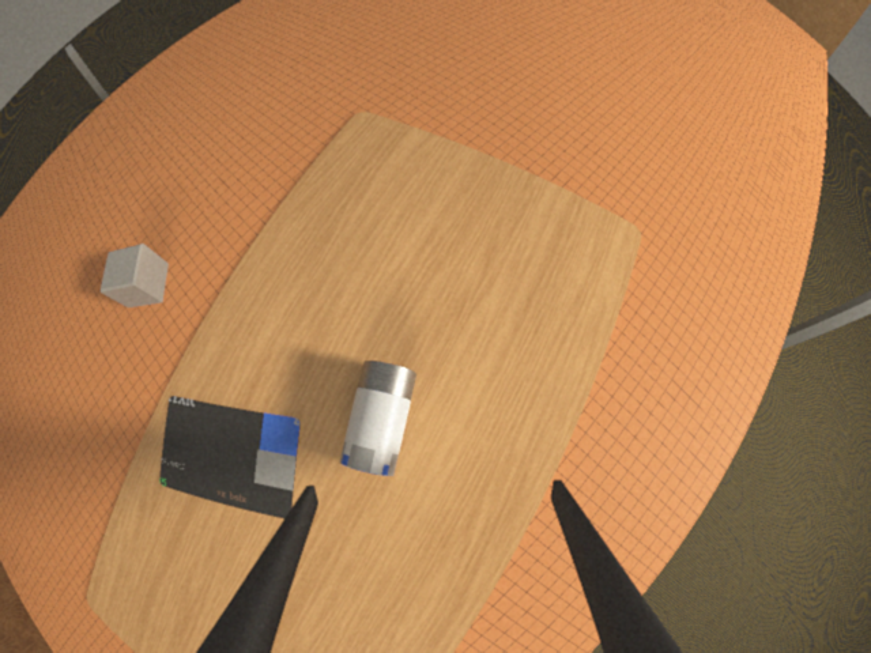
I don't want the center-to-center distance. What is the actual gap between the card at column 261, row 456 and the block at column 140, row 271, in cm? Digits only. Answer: 6.2
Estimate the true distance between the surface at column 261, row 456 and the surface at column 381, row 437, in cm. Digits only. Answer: 7.2
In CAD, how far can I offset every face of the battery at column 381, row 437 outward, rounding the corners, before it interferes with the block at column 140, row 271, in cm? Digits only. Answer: 14.4
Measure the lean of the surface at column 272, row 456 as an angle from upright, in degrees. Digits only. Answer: 90
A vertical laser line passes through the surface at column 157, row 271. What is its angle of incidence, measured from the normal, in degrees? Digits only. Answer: 90
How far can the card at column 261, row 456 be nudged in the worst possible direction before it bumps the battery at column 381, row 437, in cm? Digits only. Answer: 2.8
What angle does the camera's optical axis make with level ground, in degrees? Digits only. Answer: 73
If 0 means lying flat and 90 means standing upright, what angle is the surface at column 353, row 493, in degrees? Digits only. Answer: 0
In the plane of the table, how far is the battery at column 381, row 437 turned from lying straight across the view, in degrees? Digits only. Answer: 78
